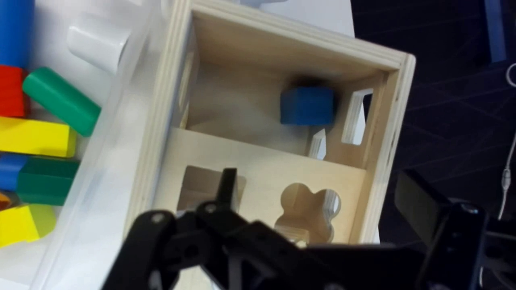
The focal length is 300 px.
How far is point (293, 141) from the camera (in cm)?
29.4
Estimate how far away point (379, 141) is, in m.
0.180
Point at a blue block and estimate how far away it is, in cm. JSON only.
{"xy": [308, 105], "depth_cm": 24.2}
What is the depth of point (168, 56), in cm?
14.6
